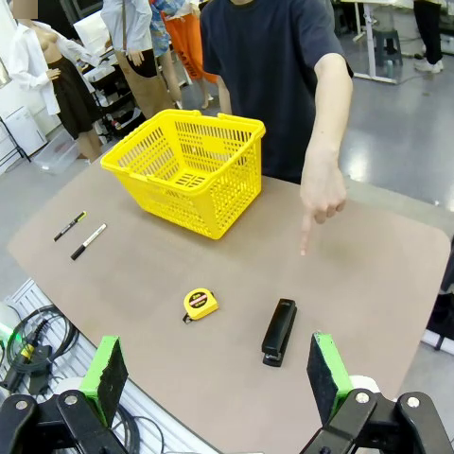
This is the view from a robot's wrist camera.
[request] Dragging a cursor across the photo from the right edge to the left edge, which would it pass first, the black stapler or the tape measure?
A: the tape measure B: the black stapler
[reply] B
[request] If the black stapler rolls and bumps the tape measure, does the tape measure get pushed left or right as the camera sees it?
A: left B: right
[reply] A
[request] Would the gripper need to open wider for the tape measure than for the basket at column 189, row 165?
A: yes B: no
[reply] B
[request] If you wanted to hide one of these under the other, which would go underneath, the tape measure or the basket at column 189, row 165?
A: the basket B: the tape measure
[reply] B
